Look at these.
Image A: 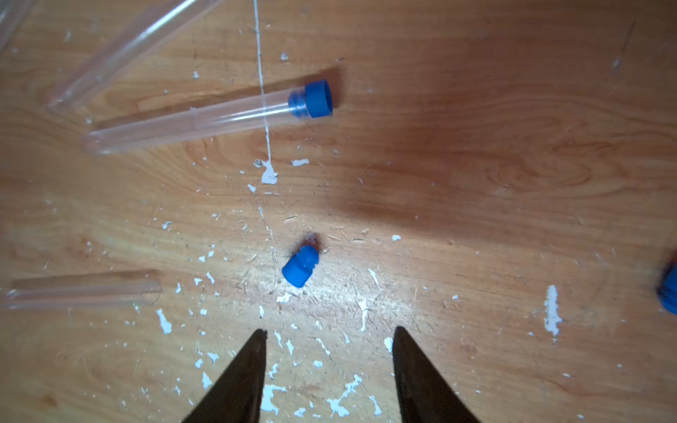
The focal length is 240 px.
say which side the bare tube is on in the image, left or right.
left
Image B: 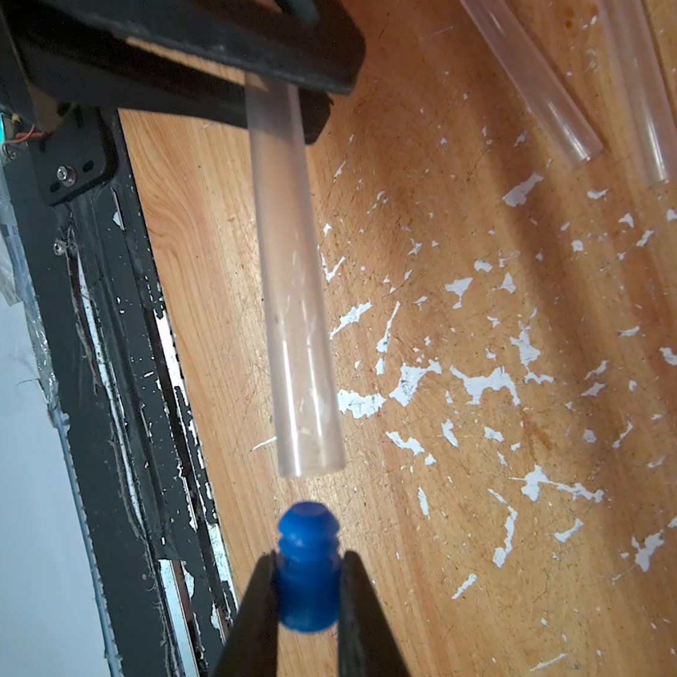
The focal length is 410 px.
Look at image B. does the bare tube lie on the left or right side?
right
